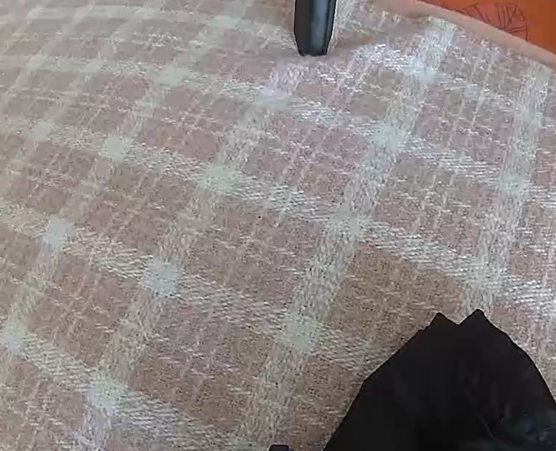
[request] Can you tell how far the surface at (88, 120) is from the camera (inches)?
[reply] Approximately 7.2 inches.
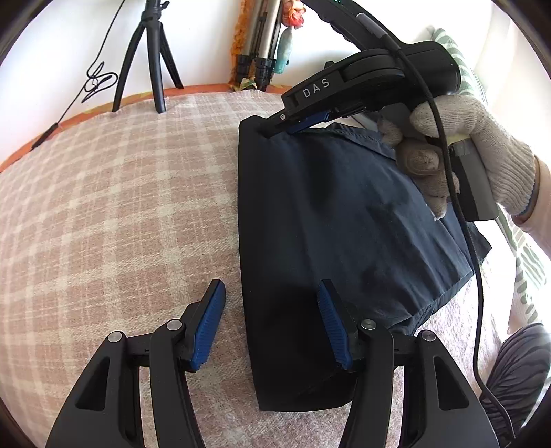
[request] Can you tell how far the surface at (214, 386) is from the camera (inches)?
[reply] Approximately 3.5 inches.
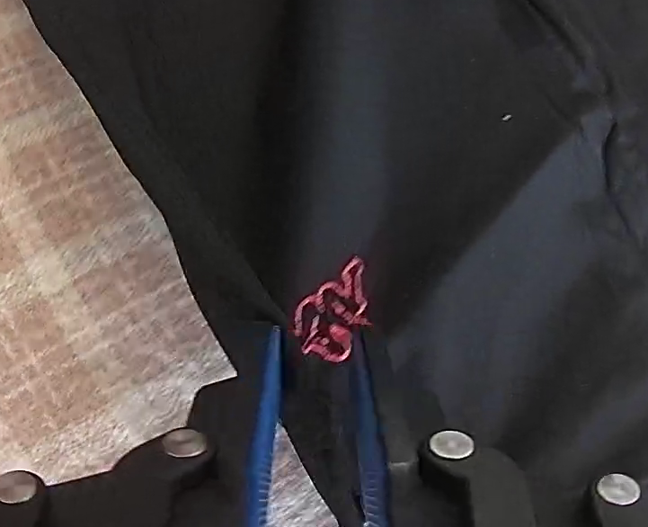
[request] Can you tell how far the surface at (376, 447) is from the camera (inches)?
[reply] Approximately 3.3 inches.
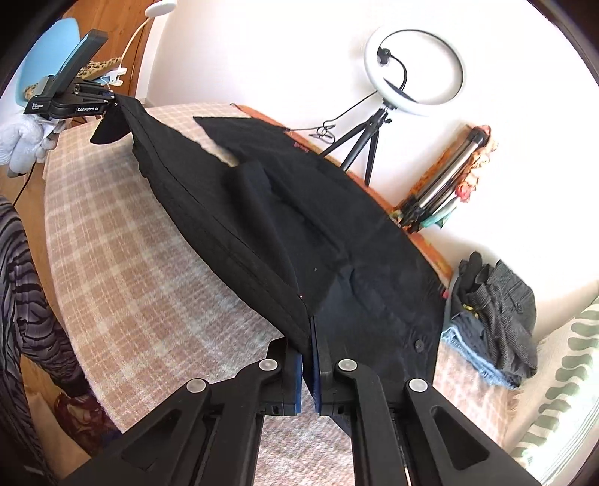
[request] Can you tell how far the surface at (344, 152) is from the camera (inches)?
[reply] Approximately 22.5 inches.
